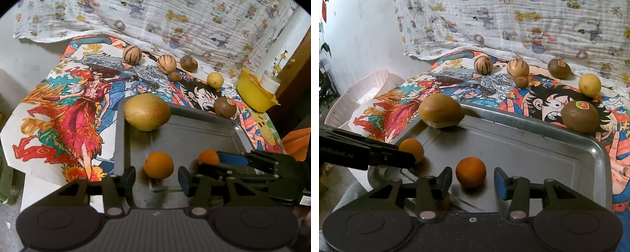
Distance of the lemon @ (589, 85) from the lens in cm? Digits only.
25.0
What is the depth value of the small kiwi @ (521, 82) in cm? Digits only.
30.1
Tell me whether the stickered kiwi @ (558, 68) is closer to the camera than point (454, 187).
no
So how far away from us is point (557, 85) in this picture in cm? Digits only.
31.8
